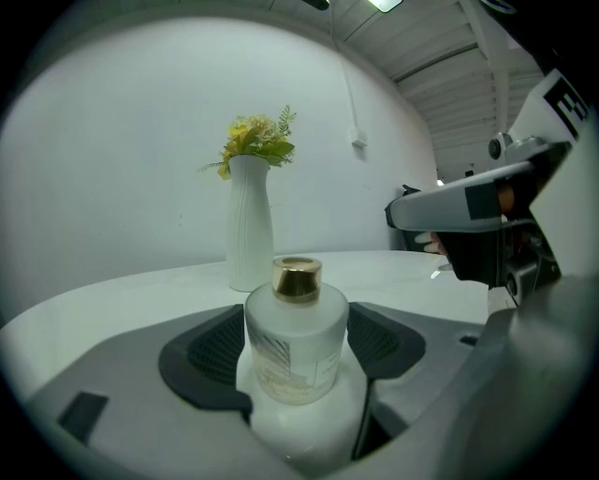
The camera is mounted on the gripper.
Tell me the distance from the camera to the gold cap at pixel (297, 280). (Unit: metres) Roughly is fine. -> 0.07 m
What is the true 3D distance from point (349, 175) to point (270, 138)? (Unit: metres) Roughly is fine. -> 0.57 m
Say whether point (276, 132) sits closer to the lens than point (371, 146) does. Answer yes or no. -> yes
